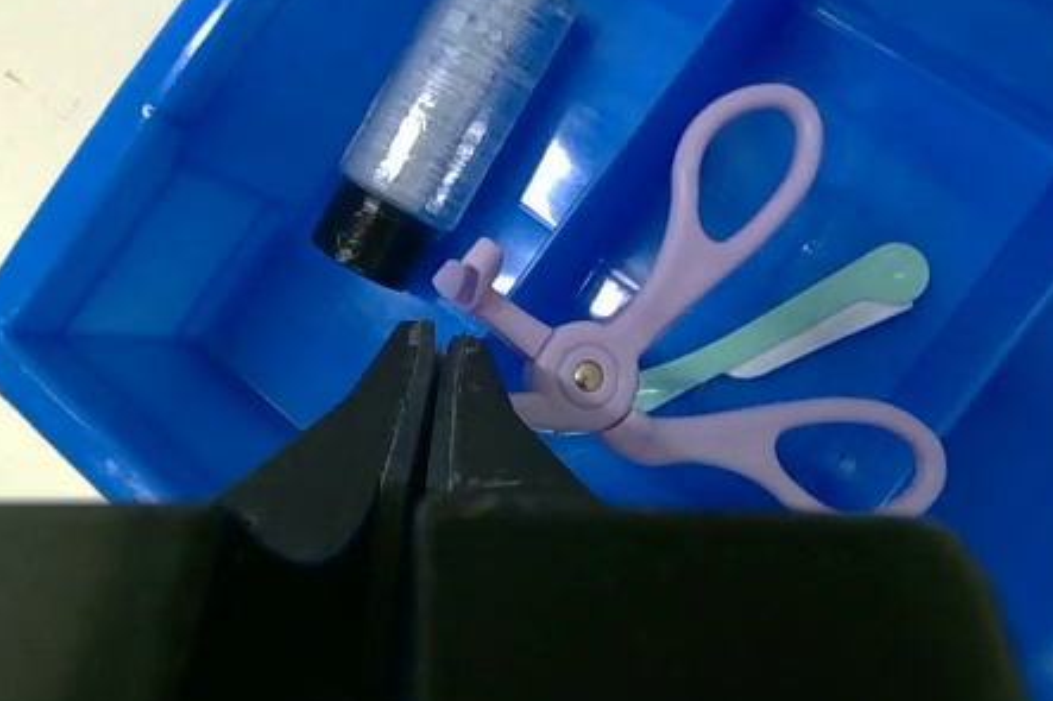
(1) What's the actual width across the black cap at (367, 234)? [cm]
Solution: 2.6 cm
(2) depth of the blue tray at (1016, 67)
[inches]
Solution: 8.0 in
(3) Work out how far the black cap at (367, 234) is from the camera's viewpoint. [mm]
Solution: 237 mm
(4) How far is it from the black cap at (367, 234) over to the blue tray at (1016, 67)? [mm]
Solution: 155 mm
